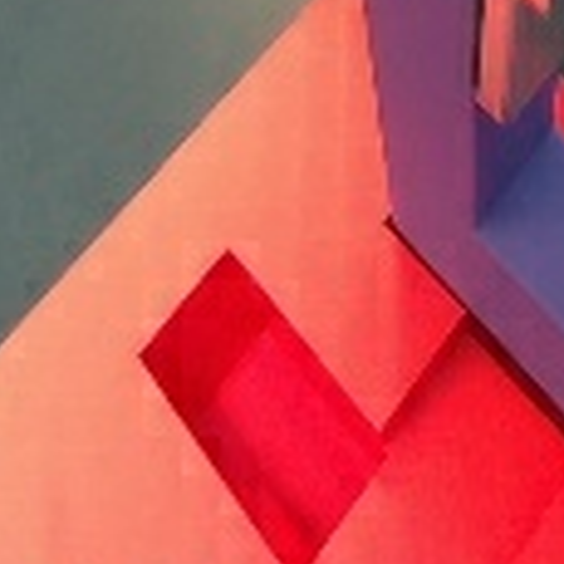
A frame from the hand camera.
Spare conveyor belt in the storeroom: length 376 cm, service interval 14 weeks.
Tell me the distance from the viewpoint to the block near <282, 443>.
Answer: About 254 mm.
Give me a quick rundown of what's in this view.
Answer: A close, blurry view of a salmon-to-red angular piece with a four-sided recess in it. A purple piece with a bluish inner area sits at the upper right, with a bit of something orange beyond it. A plain grey-green area fills the upper left corner.
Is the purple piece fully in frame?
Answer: No, it's cut off by the edges of the photo.
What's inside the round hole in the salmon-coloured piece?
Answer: The opening isn't round; it's four-sided with straight edges.
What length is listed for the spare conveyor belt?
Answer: 376 cm
